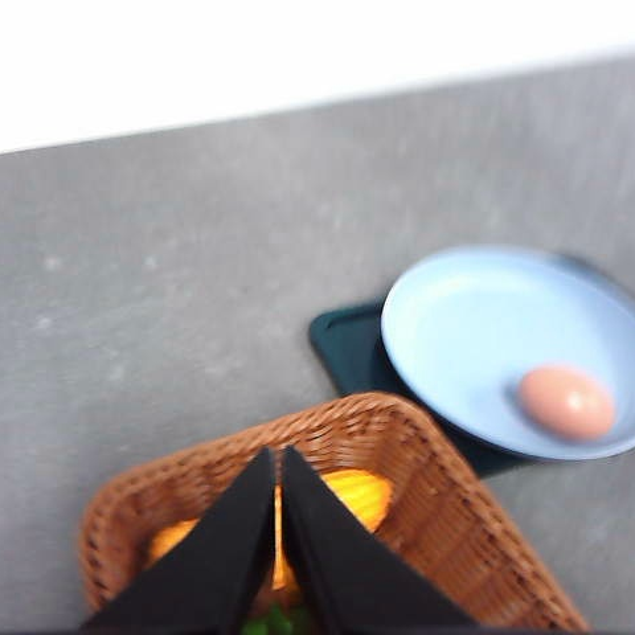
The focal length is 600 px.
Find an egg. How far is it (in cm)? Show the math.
Pixel: (561, 397)
Opposite edges: (550, 429), (584, 373)
Size in pixels = sqrt((584 - 550)**2 + (429 - 373)**2) = 66 px
Actual size ~ 4.6 cm
Distance from the camera = focal length * actual size / size in pixels = 600 * 4.6 / 66 = 41.8 cm
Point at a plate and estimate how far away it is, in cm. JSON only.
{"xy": [475, 316], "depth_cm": 49.7}
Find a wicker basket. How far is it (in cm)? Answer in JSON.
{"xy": [446, 525], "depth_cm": 32.4}
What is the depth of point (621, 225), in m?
0.61
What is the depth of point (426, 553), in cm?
33.3
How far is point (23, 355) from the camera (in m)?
0.45
